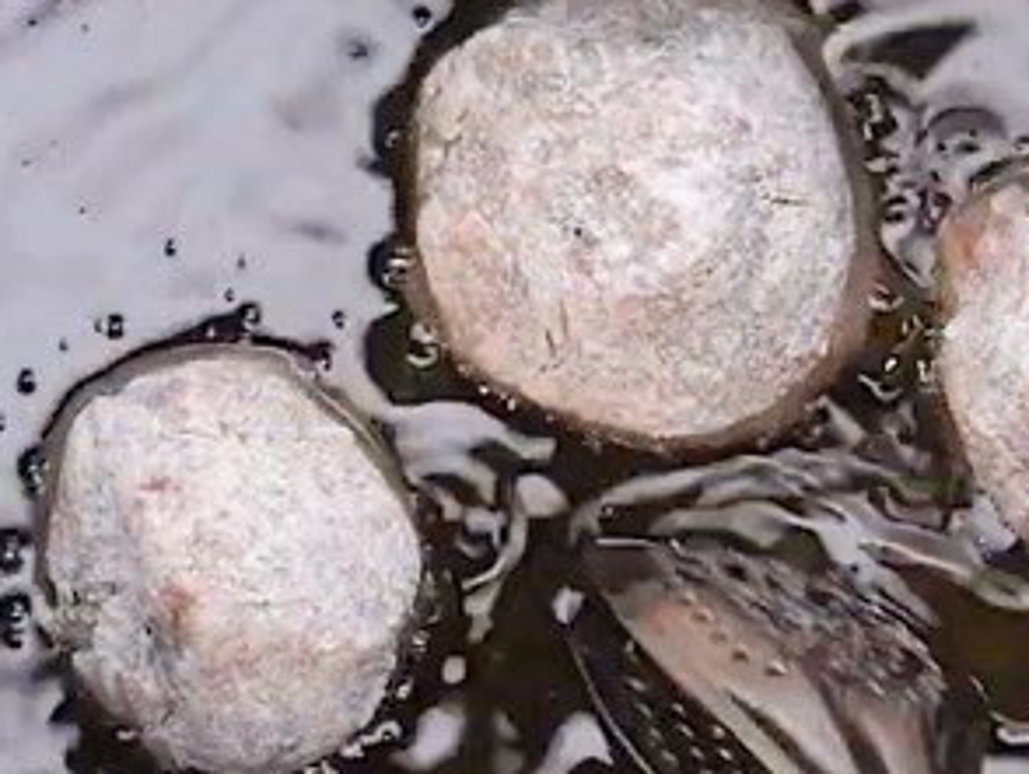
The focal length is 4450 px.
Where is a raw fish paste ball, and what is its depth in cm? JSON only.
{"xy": [642, 211], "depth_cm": 54.8}
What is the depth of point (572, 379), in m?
0.558
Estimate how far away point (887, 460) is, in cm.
57.3
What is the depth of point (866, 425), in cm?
57.2
